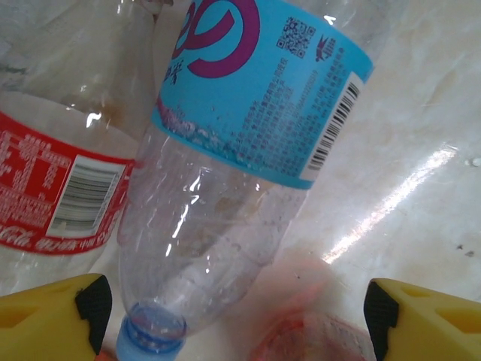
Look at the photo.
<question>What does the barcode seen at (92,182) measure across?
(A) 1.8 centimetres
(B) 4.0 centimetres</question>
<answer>A</answer>
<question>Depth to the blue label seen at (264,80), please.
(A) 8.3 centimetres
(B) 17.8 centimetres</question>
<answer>A</answer>
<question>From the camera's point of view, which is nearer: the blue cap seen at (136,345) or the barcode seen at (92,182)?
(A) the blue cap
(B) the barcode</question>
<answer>B</answer>
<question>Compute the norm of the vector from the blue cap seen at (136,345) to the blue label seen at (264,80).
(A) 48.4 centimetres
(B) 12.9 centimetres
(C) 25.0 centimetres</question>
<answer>B</answer>
